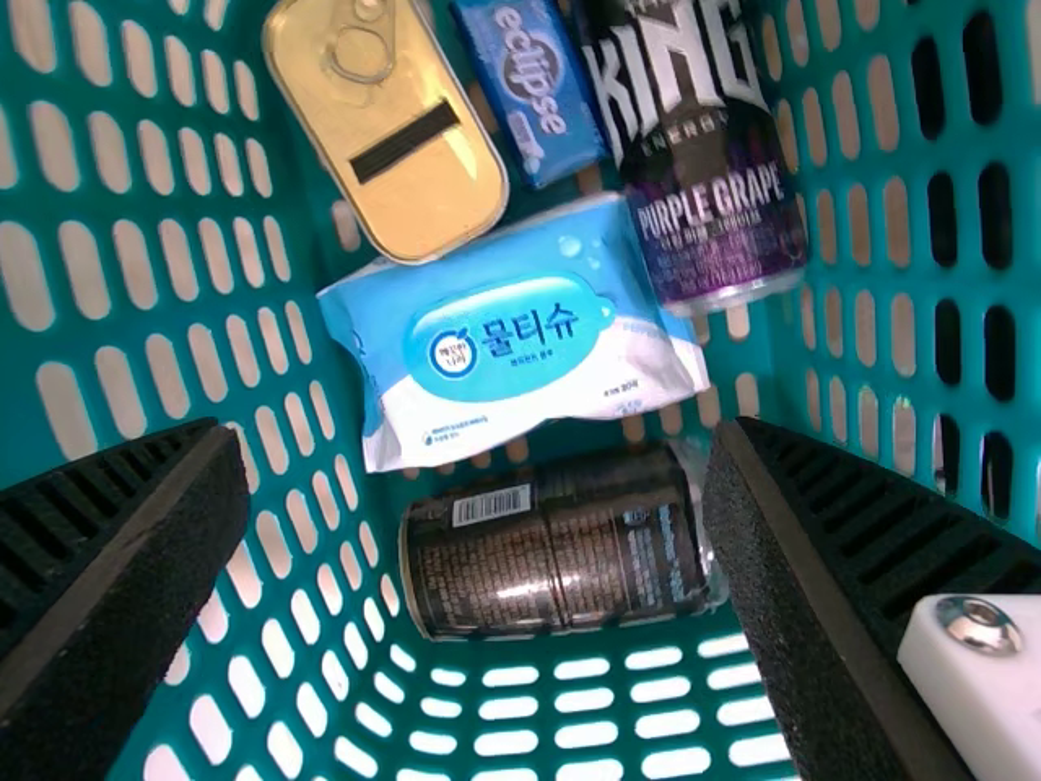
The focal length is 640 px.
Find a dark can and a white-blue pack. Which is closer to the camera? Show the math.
Dark can: at (688, 122), depth ≈ 20.8 cm
White-blue pack: at (532, 326), depth ≈ 24.4 cm
Depths: 20.8 < 24.4
Closer to the camera: dark can
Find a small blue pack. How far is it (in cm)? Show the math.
Position in the image: (522, 56)
Opposite edges: (488, 98), (576, 61)
Apparent size = √((576 − 488)² + (98 − 61)²) = 95 px
Real size ≈ 3.6 cm
Distance = focal length × real size / apparent size = 640 × 3.6 / 95 = 24.3 cm
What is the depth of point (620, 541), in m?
0.238
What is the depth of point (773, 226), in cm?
21.2
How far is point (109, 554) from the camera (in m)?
0.080
